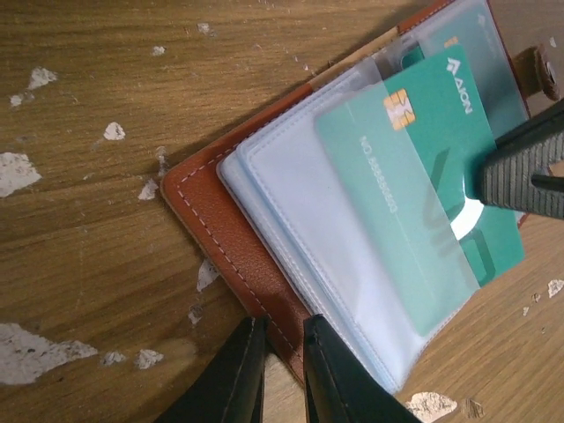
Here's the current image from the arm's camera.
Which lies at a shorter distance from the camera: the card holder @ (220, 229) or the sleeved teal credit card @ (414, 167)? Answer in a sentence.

Of the sleeved teal credit card @ (414, 167) and the card holder @ (220, 229), the one nearer the lens is the card holder.

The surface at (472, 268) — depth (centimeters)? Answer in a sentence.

The estimated depth of the surface at (472, 268) from the camera is 12.6 cm.

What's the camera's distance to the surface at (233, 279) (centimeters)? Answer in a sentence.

The distance from the camera to the surface at (233, 279) is 9.4 cm.

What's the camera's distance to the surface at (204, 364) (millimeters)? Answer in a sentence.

Relative to the camera, the surface at (204, 364) sits at a depth of 91 mm.

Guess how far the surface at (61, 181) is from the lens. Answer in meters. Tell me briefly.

The depth of the surface at (61, 181) is 0.077 m.

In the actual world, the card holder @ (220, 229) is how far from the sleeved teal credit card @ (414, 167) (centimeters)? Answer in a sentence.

The real-world distance between the card holder @ (220, 229) and the sleeved teal credit card @ (414, 167) is approximately 6.6 cm.

